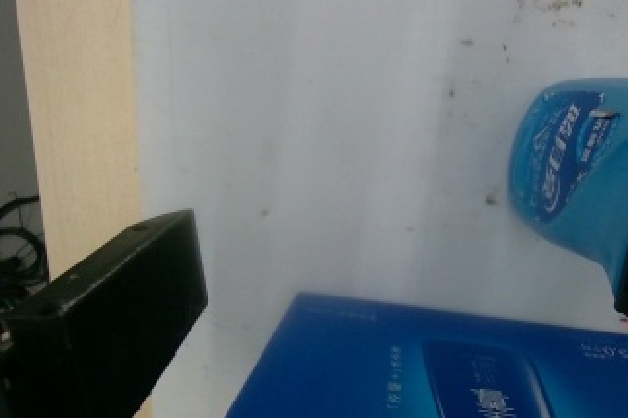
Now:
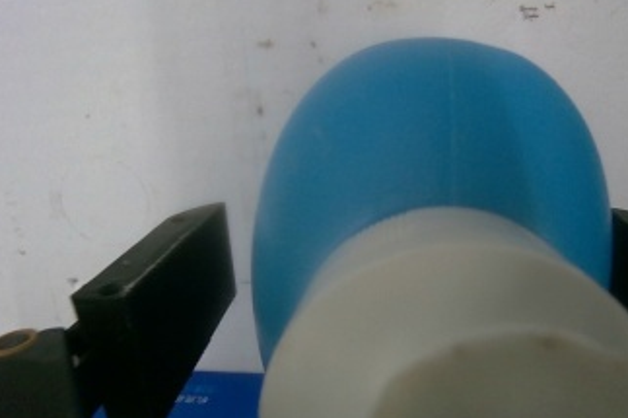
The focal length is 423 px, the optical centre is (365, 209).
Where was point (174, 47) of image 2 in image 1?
[393, 36]
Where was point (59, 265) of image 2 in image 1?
[257, 199]
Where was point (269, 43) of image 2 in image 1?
[470, 42]
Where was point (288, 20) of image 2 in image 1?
[489, 26]
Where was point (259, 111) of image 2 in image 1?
[451, 94]
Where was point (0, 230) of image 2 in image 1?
[216, 165]
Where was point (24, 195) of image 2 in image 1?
[243, 138]
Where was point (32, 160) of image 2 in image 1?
[256, 111]
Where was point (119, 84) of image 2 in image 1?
[342, 59]
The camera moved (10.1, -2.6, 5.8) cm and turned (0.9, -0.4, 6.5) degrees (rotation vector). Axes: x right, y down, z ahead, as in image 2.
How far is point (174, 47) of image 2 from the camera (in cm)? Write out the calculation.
Match in image 1: (393, 36)
Lens distortion: small
Without the rotation = (393, 36) rotated by (-0.9, 0.4, -6.5) degrees = (376, 41)
Shift in x = 376 - 174 = 202 px
Pixels from centre = 376 - 365 = 11 px
Depth = (focal length * move right - pixels from centre * move ahead) / shift = (423 * 10.1 - 11 * 5.8) / 202 = (4272.3 - 63.8) / 202 = 4208.5 / 202 = 20.8 cm
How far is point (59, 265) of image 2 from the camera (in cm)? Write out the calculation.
Match in image 1: (257, 199)
Lens distortion: small
Without the rotation = (257, 199) rotated by (-0.9, 0.4, -6.5) degrees = (260, 218)
Shift in x = 260 - 59 = 201 px
Pixels from centre = 260 - 365 = -105 px
Depth = (focal length * move right - pixels from centre * move ahead) / shift = (423 * 10.1 - (-105) * 5.8) / 201 = (4272.3 - (-609)) / 201 = 4881.3 / 201 = 24.3 cm
